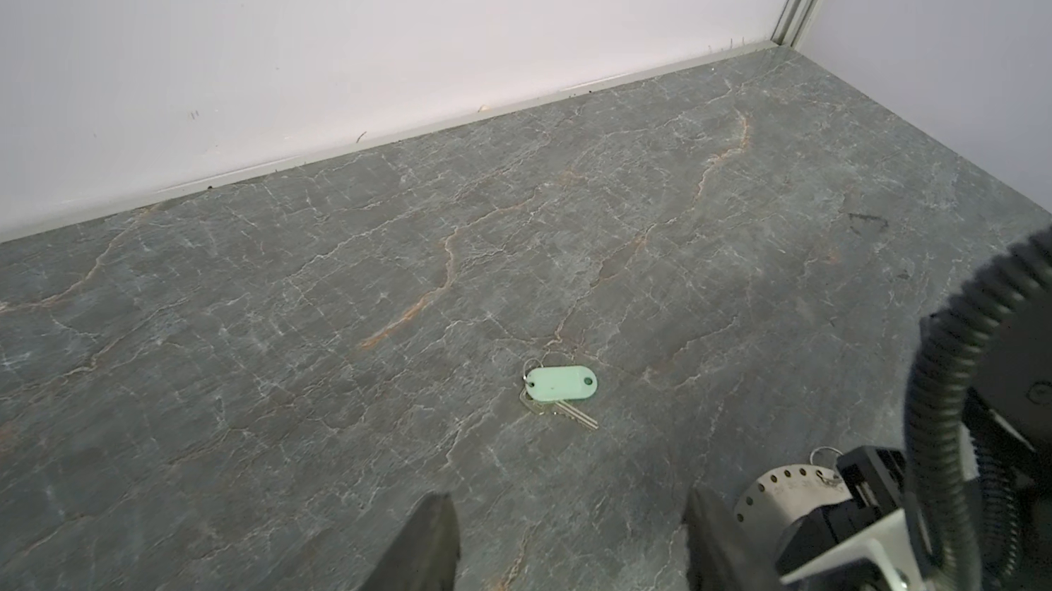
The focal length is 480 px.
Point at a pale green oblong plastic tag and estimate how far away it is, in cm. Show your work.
Pixel: (561, 382)
Edges: (525, 386), (596, 382)
Size in pixels = √((596 - 525)² + (386 - 382)²) = 71 px
Physical size ≈ 4.9 cm
Distance = focal length · physical size / size in pixels = 480 · 4.9 / 71 = 33.1 cm
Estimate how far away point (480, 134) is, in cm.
48.9
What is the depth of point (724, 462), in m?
0.31
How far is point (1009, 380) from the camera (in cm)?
12.0
